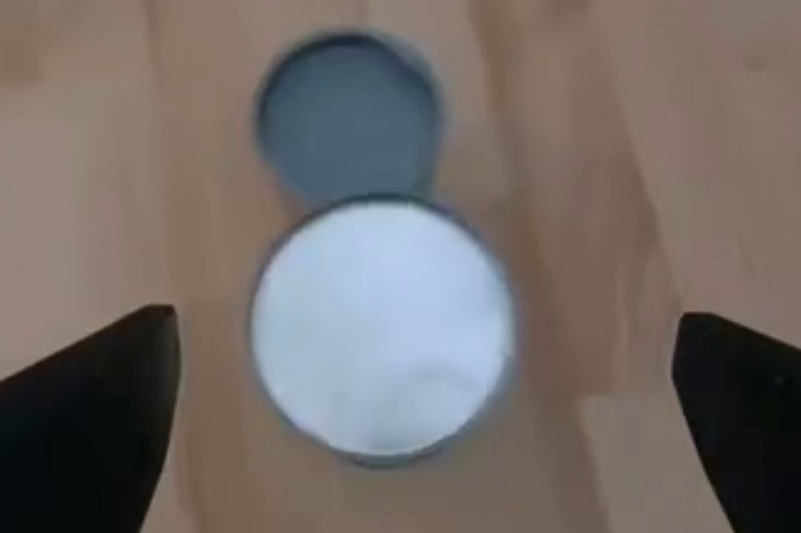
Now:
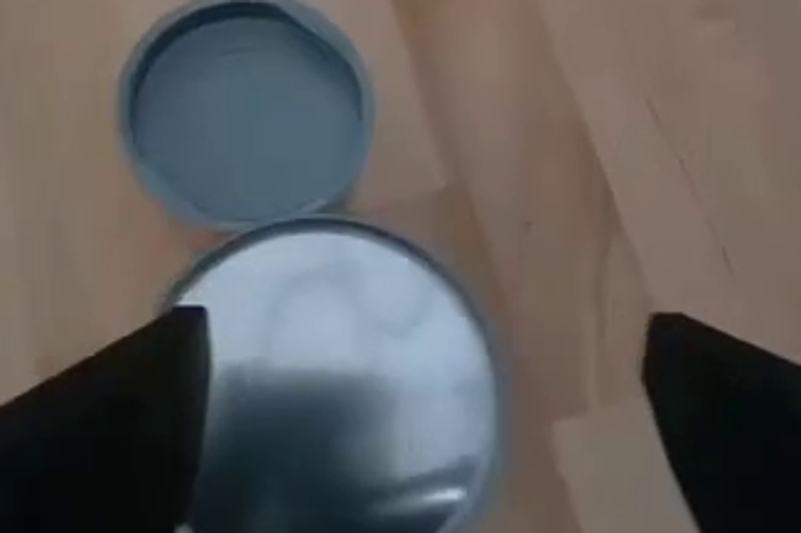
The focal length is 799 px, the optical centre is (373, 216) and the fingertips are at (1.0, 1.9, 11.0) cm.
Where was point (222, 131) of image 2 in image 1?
[328, 133]
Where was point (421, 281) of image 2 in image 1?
[467, 247]
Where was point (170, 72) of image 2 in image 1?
[292, 87]
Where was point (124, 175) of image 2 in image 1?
[252, 167]
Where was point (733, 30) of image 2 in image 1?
[775, 80]
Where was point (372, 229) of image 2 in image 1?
[428, 204]
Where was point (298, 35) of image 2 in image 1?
[392, 62]
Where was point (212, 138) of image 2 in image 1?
[320, 138]
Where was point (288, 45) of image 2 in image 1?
[384, 70]
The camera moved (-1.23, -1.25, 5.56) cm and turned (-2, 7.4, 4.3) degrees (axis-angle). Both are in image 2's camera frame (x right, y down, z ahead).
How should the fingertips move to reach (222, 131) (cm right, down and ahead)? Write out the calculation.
Match in image 1: (328, 133)
Lens distortion: small
Corrected for the turn = (328, 133) rotated by (2, -7.4, -4.3) degrees = (215, 111)
Parallax in y = 111 − 131 = -20 px
Pixels from centre = 111 − 216 = -105 px
Depth = (focal length × move down − pixels from centre × move ahead) ÷ parallax = (799 × (-1.25) − (-105) × 5.56) ÷ (-20) = (-998.75 − (-583.8)) ÷ (-20) = -414.95 ÷ (-20) = 20.7 cm
Right of the camera = (x − centre x) × depth ÷ focal length = (222 − 373) × 20.7 ÷ 799 = -3.9 cm
Down from the camera = (y − centre y) × depth ÷ focal length = (131 − 216) × 20.7 ÷ 799 = -2.2 cm
From the fingertips = (right, down, depth) − fingertips = (-3.9, -2.2, 20.7) − (1.0, 1.9, 11.0) = (-4.9, -4.1, 9.7) cm
Between the fingers? no
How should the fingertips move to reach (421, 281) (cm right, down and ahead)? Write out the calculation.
Match in image 1: (467, 247)
Lens distortion: small
Corrected for the turn = (467, 247) rotated by (2, -7.4, -4.3) degrees = (364, 216)
Parallax in y = 216 − 281 = -65 px
Pixels from centre = 216 − 216 = 0 px
Depth = (focal length × move down − pixels from centre × move ahead) ÷ parallax = (799 × (-1.25) − 0 × 5.56) ÷ (-65) = (-998.75 − 0) ÷ (-65) = -998.75 ÷ (-65) = 15.4 cm
Right of the camera = (x − centre x) × depth ÷ focal length = (421 − 373) × 15.4 ÷ 799 = 0.9 cm
Down from the camera = (y − centre y) × depth ÷ focal length = (281 − 216) × 15.4 ÷ 799 = 1.3 cm
From the fingertips = (right, down, depth) − fingertips = (0.9, 1.3, 15.4) − (1.0, 1.9, 11.0) = (-0.1, -0.6, 4.4) cm
Between the fingers? no
